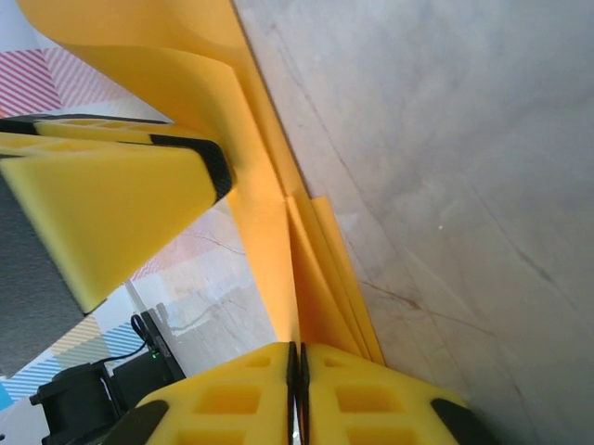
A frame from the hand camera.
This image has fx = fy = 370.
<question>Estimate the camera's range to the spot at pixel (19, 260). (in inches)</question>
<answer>2.9 inches</answer>
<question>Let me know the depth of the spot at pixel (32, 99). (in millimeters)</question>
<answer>537 millimeters</answer>
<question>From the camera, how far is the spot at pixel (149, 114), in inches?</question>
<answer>6.5 inches</answer>
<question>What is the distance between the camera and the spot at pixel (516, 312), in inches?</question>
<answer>1.9 inches</answer>
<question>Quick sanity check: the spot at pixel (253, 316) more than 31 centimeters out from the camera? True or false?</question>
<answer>false</answer>
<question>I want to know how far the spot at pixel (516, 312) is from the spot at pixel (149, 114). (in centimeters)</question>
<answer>16.2 centimeters</answer>
